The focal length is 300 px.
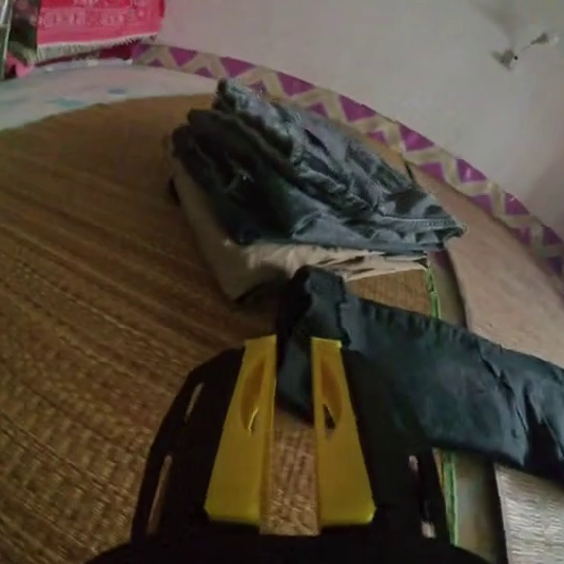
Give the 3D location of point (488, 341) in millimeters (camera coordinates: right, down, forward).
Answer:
(389, 98, 473)

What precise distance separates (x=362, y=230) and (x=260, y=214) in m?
0.15

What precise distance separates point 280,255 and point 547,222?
7.988ft

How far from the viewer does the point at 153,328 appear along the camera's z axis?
27.6 cm

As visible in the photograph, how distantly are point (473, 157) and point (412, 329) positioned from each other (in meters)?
1.95

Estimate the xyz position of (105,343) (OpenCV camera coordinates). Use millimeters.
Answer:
(-163, 50, 246)

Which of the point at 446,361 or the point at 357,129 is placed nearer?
the point at 446,361

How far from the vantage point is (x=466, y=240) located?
0.93 meters

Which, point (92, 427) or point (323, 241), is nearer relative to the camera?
point (92, 427)

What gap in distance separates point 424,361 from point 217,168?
361mm

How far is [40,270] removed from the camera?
282mm

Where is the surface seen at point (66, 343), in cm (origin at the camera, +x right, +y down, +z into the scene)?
(-19.9, 4.8, 23.2)

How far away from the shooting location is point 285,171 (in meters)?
0.30

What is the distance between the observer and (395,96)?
1676mm

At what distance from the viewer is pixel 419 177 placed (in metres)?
1.47

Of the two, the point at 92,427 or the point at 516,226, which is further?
the point at 516,226

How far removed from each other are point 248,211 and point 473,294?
56.4cm

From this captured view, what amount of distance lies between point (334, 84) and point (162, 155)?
165.6 cm

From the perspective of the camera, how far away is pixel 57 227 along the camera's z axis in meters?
0.34

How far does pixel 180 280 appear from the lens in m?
0.33

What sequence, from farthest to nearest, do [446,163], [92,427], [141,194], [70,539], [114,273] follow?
[446,163] → [141,194] → [114,273] → [92,427] → [70,539]

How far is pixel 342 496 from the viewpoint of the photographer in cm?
5.7

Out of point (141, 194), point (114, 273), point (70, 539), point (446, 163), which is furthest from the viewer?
point (446, 163)
